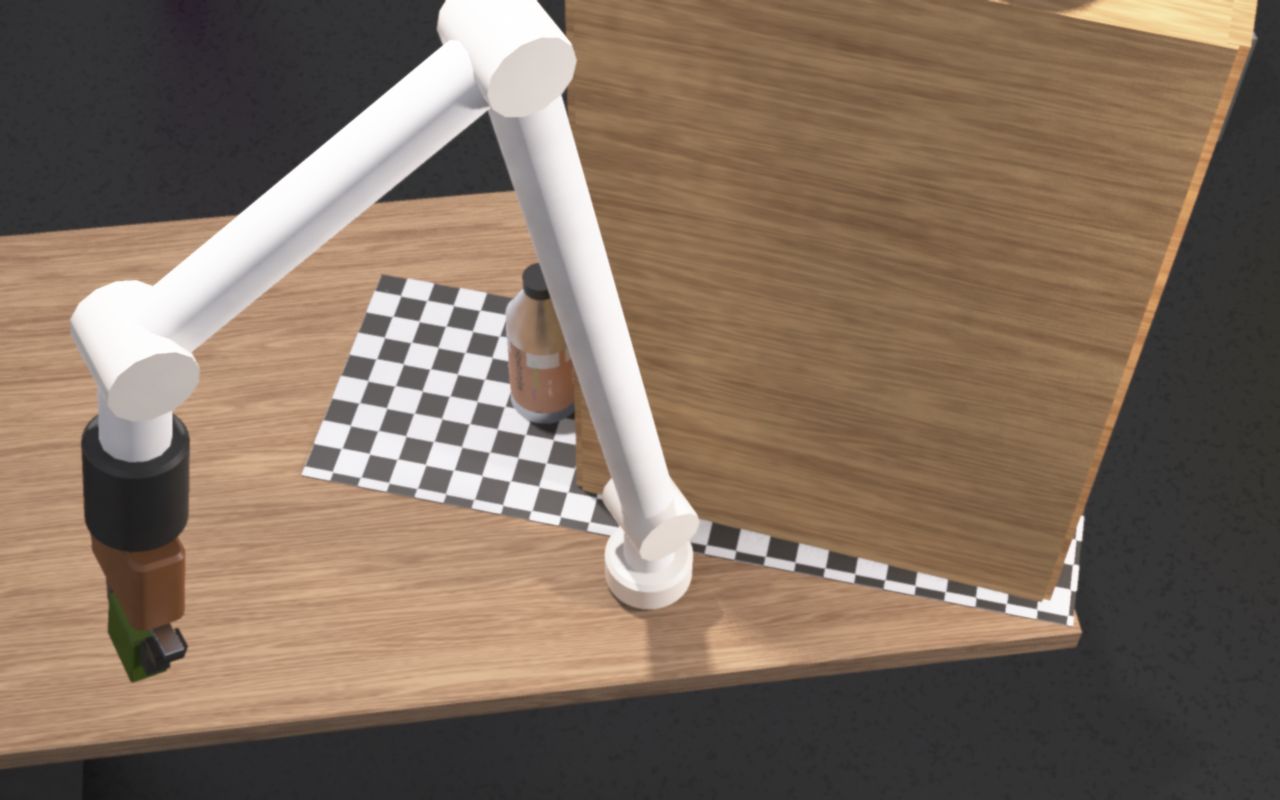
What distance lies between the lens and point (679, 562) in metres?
1.564

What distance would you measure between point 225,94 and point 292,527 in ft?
5.568

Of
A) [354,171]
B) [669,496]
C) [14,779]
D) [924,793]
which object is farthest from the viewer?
[924,793]

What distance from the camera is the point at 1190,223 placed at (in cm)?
301.7

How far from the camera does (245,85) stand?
317.1 cm

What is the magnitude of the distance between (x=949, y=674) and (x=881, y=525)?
1.028 metres

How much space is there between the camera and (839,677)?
2530mm

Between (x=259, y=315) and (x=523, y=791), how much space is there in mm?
902

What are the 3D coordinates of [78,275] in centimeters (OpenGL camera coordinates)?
(-52.2, 11.6, -178.5)

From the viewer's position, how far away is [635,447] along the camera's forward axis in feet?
4.578

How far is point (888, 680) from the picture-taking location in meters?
2.528

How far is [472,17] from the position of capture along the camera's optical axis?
1033 millimetres

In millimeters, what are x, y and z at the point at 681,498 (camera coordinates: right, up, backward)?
(33, -77, -1505)

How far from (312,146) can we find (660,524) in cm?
177.2

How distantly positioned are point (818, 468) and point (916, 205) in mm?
322

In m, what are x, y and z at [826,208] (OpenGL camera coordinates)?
(0.125, 0.128, -1.289)

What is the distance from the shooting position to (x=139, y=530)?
1.157m

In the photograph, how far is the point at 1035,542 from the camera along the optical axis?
4.994 feet

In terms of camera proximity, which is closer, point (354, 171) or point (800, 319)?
point (354, 171)

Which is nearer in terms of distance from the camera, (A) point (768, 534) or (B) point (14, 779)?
(A) point (768, 534)

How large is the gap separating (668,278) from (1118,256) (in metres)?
0.324

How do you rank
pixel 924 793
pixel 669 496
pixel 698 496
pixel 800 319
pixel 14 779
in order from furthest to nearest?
pixel 924 793 → pixel 14 779 → pixel 698 496 → pixel 669 496 → pixel 800 319

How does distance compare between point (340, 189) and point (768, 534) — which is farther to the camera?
point (768, 534)
